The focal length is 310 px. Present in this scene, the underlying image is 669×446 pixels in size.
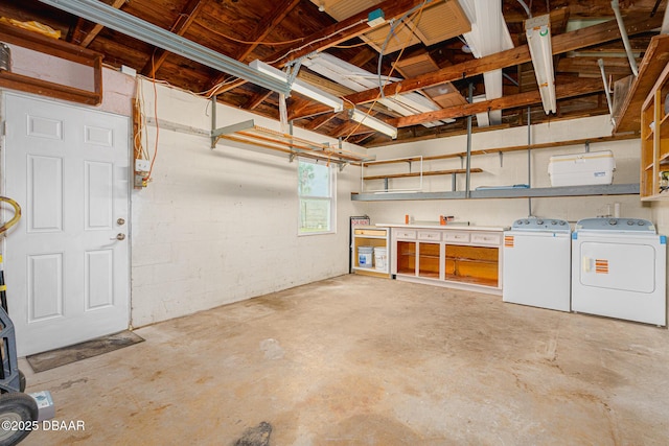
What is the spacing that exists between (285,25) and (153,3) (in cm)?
116

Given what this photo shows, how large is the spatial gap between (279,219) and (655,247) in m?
4.53

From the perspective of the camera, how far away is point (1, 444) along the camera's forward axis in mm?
1556

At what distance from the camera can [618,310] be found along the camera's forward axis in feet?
11.6

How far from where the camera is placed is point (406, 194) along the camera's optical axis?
543cm

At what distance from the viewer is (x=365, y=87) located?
402 centimetres

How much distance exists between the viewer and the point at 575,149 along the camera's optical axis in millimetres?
4570

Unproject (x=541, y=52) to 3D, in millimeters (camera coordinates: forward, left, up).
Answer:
(2699, -1789, 1469)

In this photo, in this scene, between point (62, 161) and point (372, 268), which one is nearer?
point (62, 161)

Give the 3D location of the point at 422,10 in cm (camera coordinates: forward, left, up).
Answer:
(245, -69, 166)

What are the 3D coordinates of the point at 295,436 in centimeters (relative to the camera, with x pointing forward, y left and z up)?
(170, 21, -116)

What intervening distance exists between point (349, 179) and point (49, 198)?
4.54 meters

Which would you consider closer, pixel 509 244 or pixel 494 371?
pixel 494 371

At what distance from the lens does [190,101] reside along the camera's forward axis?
3703mm

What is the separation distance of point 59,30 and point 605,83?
17.5 feet

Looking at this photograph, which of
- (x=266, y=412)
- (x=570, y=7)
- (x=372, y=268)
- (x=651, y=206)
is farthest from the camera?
(x=372, y=268)

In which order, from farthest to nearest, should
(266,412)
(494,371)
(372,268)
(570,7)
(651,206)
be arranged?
(372,268) → (651,206) → (570,7) → (494,371) → (266,412)

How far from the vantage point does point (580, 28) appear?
9.38 feet

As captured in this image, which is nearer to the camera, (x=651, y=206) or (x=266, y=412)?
(x=266, y=412)

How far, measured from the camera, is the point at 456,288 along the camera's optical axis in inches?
197

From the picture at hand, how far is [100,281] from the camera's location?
3023mm

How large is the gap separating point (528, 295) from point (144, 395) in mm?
4326

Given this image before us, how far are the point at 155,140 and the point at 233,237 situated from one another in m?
1.46
